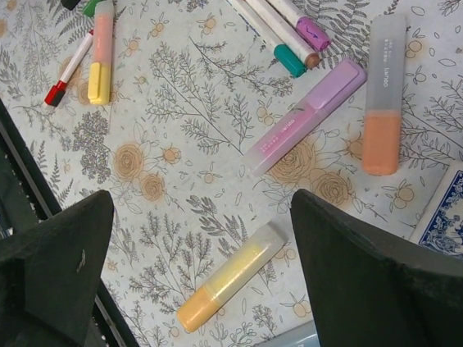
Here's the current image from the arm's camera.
Is the yellow cap at column 198, row 309 on the right-hand or left-hand side of the purple highlighter at column 346, row 78 in this picture? Format: JSON
Answer: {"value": "left"}
From the orange-and-yellow highlighter at column 265, row 240, is the gripper toward the left or right edge of the image? Format: JSON
Answer: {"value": "left"}
As seen in the frame, should the purple highlighter at column 346, row 78 be carried up or down to reach the yellow cap at column 198, row 309? Format: JSON
Answer: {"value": "down"}
If the orange-and-yellow highlighter at column 265, row 240 were slid to the purple highlighter at column 346, row 78, which way would it move in the image, down or up? Format: JSON
Answer: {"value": "up"}
